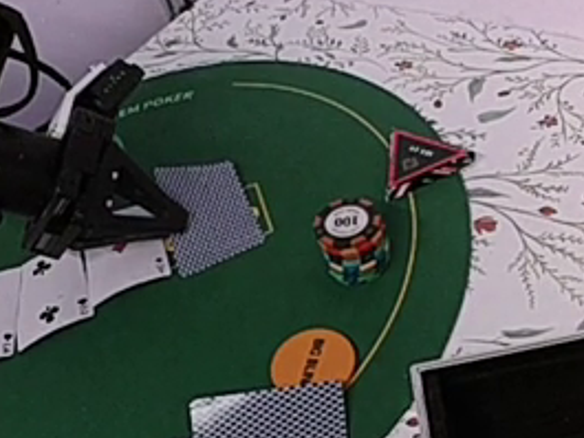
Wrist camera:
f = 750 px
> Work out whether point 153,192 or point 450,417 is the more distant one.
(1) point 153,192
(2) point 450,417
(1)
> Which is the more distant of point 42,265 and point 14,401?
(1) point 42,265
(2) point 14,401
(1)
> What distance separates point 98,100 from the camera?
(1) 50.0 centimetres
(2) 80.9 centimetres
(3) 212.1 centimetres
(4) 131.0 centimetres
(1)
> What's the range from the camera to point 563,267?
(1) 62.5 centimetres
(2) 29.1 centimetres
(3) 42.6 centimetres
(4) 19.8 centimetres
(3)
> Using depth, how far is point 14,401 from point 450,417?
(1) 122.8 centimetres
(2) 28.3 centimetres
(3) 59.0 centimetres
(2)
